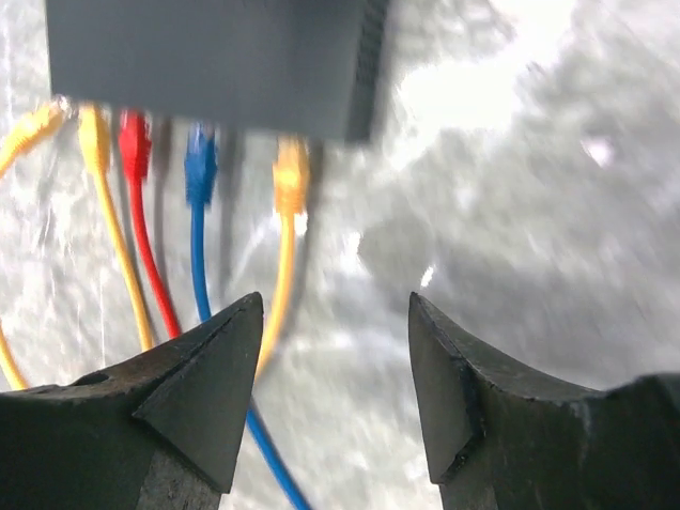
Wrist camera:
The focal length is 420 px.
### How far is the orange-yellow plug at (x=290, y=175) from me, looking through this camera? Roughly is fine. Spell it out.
Seventeen centimetres

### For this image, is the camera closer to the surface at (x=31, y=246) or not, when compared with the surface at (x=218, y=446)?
No

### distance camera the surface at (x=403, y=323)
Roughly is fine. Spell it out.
Eighteen centimetres

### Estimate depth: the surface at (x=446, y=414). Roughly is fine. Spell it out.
Nine centimetres

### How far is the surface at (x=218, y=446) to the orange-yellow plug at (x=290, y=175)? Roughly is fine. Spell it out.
Ten centimetres

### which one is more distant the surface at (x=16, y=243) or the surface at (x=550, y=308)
The surface at (x=16, y=243)

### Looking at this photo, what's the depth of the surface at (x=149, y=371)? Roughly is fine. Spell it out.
Eight centimetres

